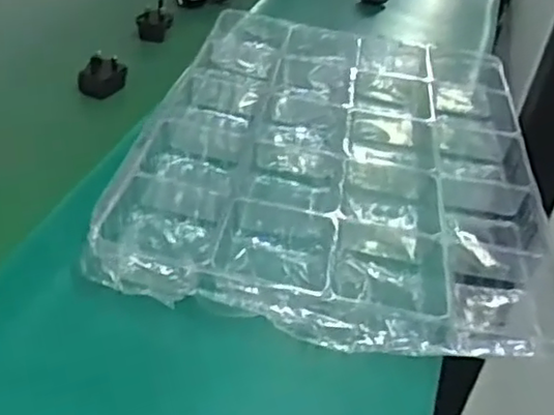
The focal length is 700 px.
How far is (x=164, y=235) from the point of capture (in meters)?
0.586

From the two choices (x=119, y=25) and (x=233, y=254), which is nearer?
(x=233, y=254)

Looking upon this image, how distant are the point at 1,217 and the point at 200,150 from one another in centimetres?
27.0

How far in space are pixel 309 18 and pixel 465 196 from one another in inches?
16.31

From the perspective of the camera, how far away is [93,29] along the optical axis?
859 mm

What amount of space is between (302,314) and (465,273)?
0.582 feet

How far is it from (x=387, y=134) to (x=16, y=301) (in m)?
0.415

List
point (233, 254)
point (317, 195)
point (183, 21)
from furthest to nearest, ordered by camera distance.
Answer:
point (183, 21), point (317, 195), point (233, 254)

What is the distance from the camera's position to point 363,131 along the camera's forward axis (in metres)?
0.772

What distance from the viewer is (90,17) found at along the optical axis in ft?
2.818

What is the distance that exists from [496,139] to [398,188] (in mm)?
159

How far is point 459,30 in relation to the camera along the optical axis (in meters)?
1.259

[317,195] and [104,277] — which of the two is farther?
[317,195]

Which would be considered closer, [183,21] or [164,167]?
[164,167]

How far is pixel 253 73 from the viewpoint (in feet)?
2.822

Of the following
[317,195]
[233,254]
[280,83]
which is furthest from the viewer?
[280,83]

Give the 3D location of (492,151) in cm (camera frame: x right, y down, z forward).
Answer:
(23.8, -6.2, 78.7)

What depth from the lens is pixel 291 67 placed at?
0.866 meters

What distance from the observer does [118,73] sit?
78.4cm

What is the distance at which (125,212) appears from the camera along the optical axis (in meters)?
0.578

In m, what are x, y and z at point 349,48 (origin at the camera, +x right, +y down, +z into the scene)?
(0.091, -0.200, 0.878)

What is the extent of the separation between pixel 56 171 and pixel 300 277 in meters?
0.385

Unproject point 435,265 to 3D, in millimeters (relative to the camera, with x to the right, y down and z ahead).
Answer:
(133, 49, 596)
